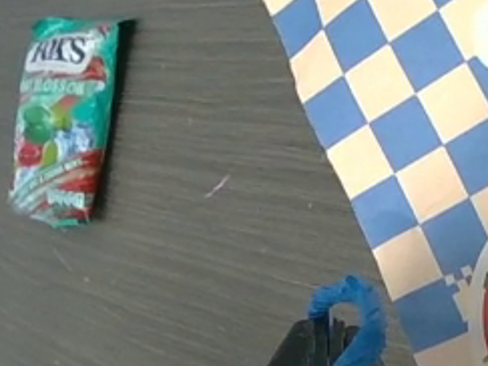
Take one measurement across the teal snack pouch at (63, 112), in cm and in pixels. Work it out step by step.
Physical size: about 15.3 cm
Edges: (50, 223), (75, 20)
Apparent size = sqrt((75 - 50)^2 + (223 - 20)^2) = 205 px
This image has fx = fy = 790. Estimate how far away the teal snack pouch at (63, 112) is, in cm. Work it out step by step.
Distance from the camera = focal length * physical size / apparent size = 790 * 15.3 / 205 = 59.0 cm
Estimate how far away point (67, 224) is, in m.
0.587
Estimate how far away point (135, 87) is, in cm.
56.2
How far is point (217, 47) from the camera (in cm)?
49.9
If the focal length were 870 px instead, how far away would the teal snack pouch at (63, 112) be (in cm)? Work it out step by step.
Distance from the camera = focal length * physical size / apparent size = 870 * 15.3 / 205 = 64.9 cm
